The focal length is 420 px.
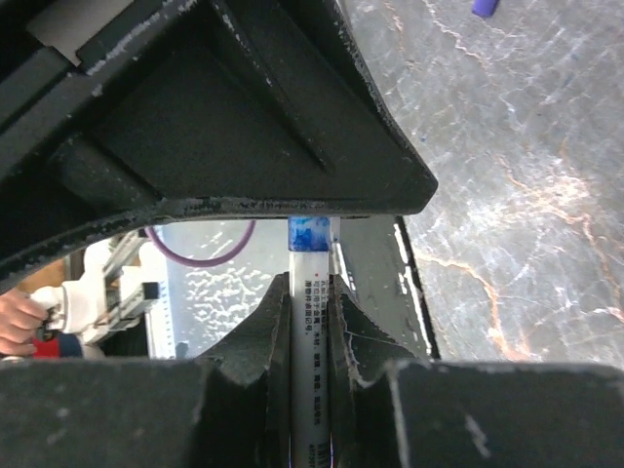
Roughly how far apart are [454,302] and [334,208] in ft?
0.651

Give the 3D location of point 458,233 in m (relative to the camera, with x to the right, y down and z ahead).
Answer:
(0.096, 0.000, 0.273)

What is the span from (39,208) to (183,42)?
0.041 m

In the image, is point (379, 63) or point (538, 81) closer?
point (538, 81)

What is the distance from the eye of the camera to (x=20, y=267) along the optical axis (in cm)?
7.0

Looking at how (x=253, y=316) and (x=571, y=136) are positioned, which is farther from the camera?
(x=571, y=136)

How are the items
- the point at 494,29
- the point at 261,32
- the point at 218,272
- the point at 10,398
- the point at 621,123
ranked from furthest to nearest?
1. the point at 218,272
2. the point at 494,29
3. the point at 621,123
4. the point at 261,32
5. the point at 10,398

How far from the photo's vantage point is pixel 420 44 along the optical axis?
0.299 m

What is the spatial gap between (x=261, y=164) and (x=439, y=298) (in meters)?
0.221

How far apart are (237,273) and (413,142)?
273mm

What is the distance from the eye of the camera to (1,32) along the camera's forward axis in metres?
0.067

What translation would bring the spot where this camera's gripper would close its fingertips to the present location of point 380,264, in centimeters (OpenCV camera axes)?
(5.3, 0.6, 17.6)

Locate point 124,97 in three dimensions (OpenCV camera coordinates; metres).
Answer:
(-0.034, -0.025, 0.077)

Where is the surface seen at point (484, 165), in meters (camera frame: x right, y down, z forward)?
(0.107, -0.043, 0.260)

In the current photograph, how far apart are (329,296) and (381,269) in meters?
0.212

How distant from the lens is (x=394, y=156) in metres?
0.113

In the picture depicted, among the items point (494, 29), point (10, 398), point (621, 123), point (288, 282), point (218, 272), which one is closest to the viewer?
point (10, 398)

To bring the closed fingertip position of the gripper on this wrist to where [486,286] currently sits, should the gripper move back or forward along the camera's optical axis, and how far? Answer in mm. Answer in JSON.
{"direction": "forward", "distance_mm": 108}

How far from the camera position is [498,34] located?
0.835 ft

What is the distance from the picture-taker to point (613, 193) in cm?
20.6

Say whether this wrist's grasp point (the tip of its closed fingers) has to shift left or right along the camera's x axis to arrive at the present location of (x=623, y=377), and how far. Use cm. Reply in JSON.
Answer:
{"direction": "right", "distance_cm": 2.5}

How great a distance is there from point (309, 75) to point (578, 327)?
20.3cm

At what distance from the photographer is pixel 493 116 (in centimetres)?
25.6

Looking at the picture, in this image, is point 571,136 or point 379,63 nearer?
point 571,136

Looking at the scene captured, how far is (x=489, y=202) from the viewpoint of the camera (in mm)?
257

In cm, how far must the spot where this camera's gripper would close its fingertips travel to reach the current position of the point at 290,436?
5.4

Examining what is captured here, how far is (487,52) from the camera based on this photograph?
0.260 m
